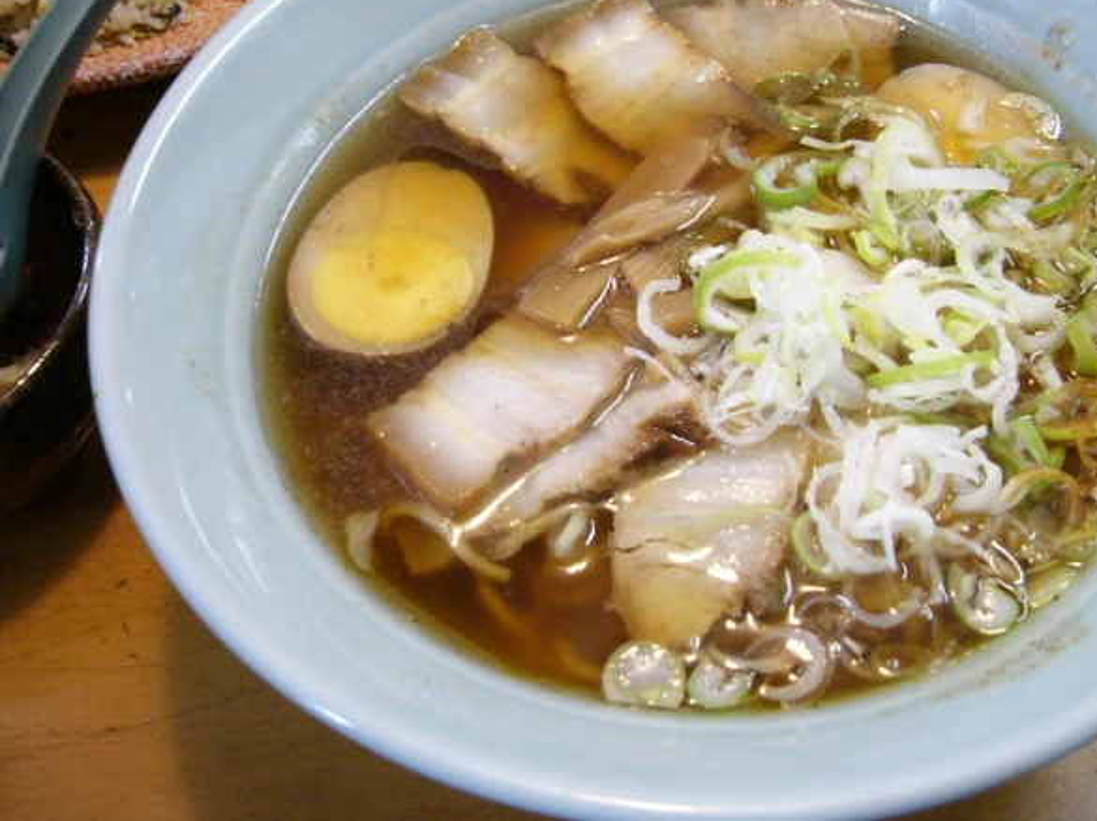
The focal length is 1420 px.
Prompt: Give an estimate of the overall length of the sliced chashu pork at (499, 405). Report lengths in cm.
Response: ~5.0 centimeters.

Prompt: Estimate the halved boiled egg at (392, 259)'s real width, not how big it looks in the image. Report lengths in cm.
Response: ~4.7 centimeters.

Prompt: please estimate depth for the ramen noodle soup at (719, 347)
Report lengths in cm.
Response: ~27.4 centimeters.

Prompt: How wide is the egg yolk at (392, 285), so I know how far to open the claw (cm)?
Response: ~3.3 centimeters.

